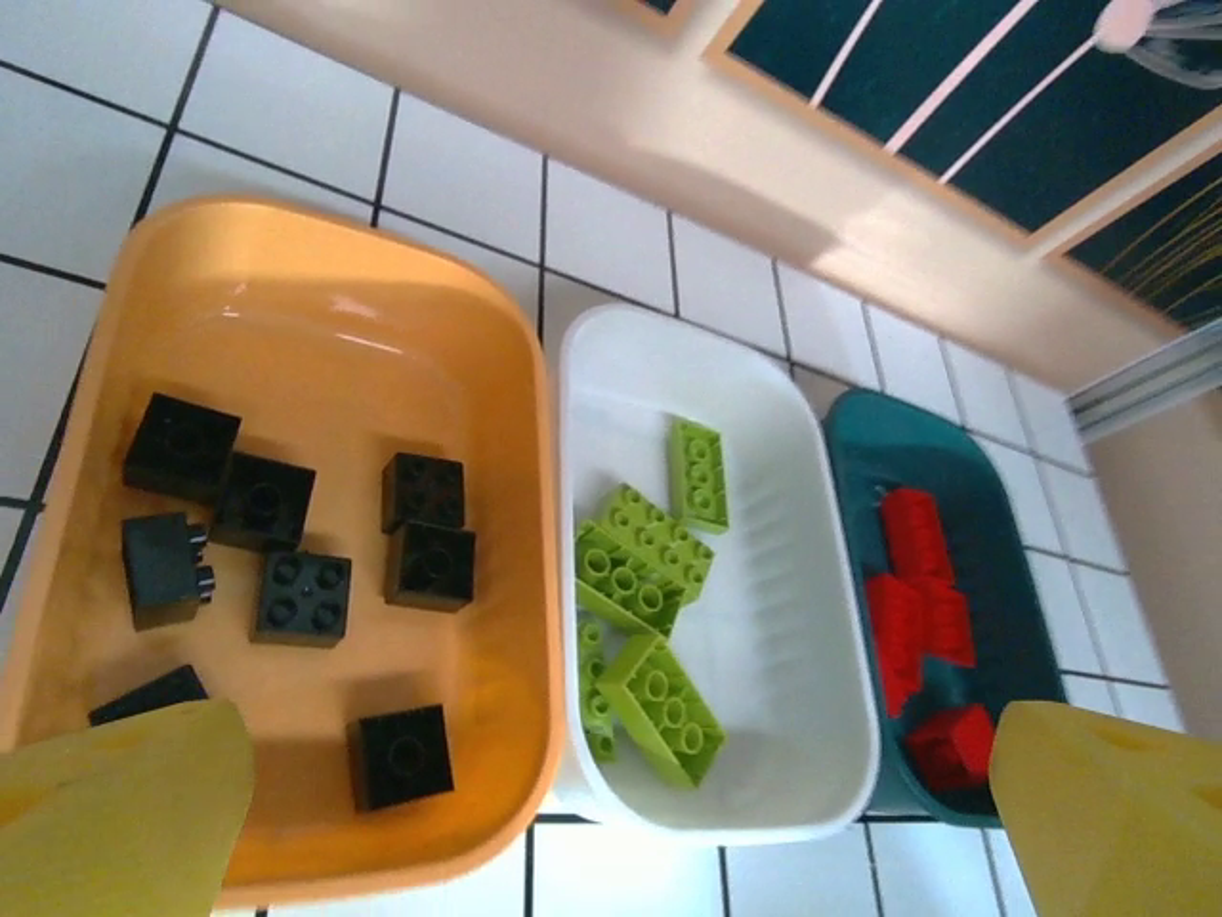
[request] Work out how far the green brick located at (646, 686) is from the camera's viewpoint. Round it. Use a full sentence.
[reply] Relative to the camera, the green brick located at (646, 686) sits at a depth of 33 centimeters.
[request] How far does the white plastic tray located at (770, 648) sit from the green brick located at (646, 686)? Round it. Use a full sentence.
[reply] The distance separating the green brick located at (646, 686) and the white plastic tray located at (770, 648) is roughly 10 centimeters.
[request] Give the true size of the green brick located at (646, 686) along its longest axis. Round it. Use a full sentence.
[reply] The real-world length of the green brick located at (646, 686) comes to approximately 7 centimeters.
